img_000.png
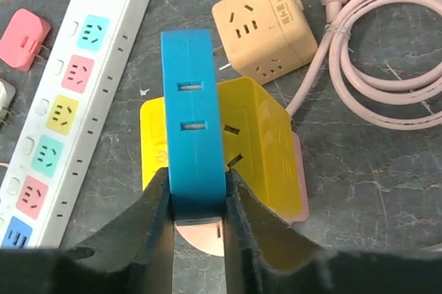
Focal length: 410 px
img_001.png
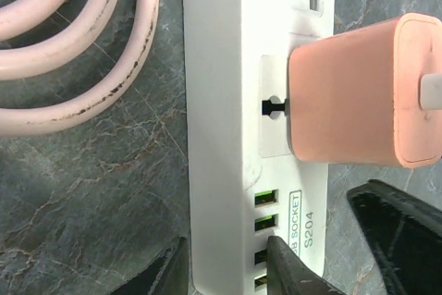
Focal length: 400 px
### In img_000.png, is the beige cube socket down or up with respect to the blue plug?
up

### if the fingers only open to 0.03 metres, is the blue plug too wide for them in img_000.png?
No

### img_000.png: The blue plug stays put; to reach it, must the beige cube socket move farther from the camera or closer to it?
closer

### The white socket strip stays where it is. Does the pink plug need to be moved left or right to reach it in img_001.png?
left

